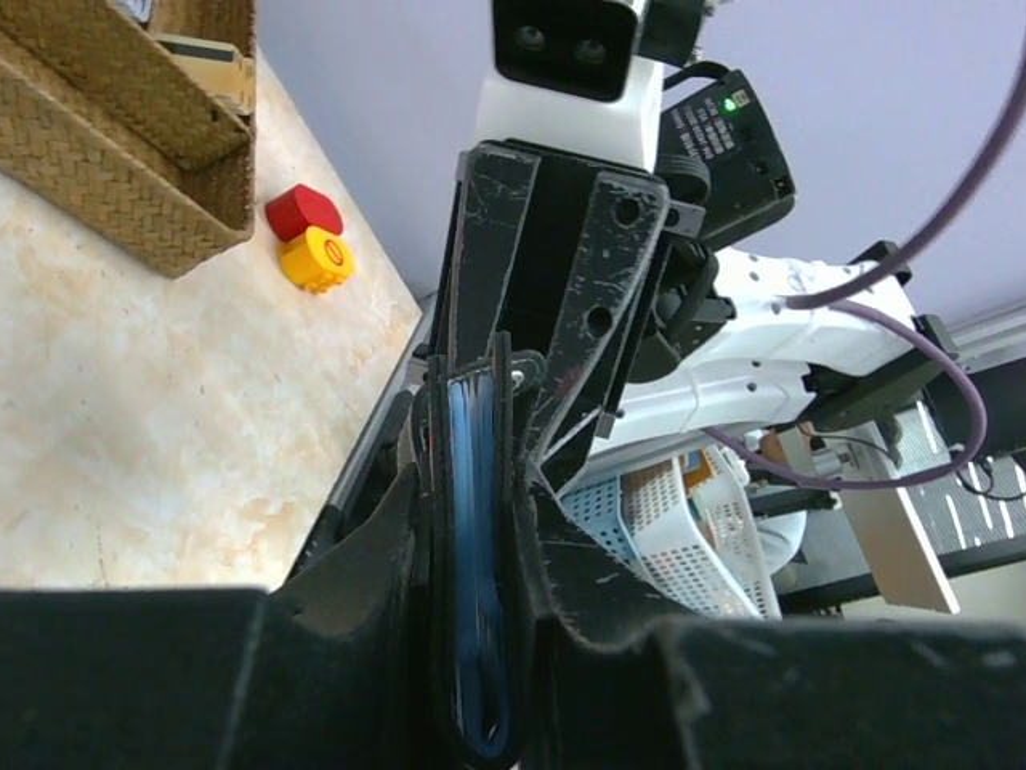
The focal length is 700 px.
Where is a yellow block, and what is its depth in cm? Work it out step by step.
Position in the image: (318, 263)
Edge pixels: (301, 236), (332, 284)
Apparent size = √((332 - 301)² + (284 - 236)²) = 57 px
Real size ≈ 4.5 cm
Depth = focal length × real size / apparent size = 700 × 4.5 / 57 = 55.3 cm
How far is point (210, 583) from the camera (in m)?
0.375
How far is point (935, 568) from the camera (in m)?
0.900
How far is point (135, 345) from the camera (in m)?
0.387
